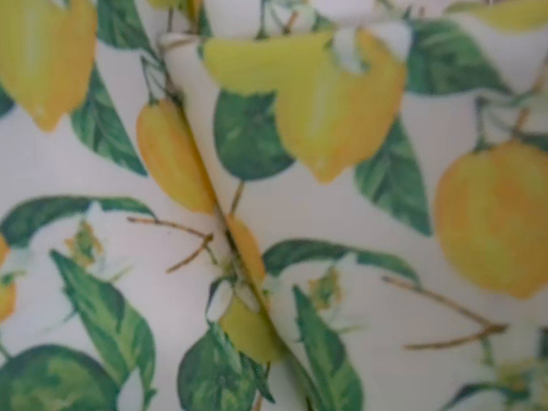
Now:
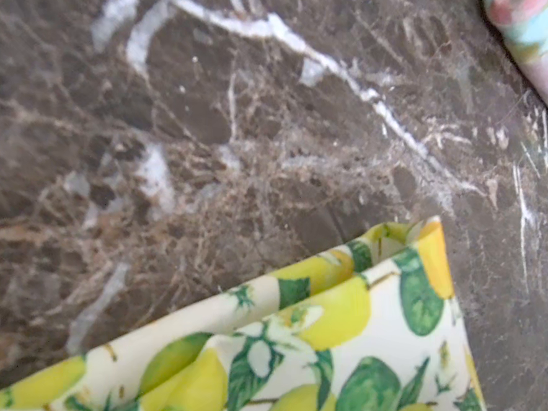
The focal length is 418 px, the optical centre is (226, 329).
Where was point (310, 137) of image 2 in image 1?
out of view
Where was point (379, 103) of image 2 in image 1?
out of view
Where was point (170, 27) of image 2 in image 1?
out of view
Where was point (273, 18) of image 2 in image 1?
out of view
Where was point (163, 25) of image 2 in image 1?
out of view
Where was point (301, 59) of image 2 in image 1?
out of view
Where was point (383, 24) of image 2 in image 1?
out of view
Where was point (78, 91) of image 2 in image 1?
out of view
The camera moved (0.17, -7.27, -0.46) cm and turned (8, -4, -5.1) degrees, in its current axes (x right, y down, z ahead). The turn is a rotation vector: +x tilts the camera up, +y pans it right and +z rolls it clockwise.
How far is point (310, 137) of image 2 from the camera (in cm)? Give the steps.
In image 1: out of view, so can't triangulate
Depth ≈ 13.8 cm
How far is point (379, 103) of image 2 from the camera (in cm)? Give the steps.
In image 1: out of view, so can't triangulate
Depth ≈ 16.3 cm
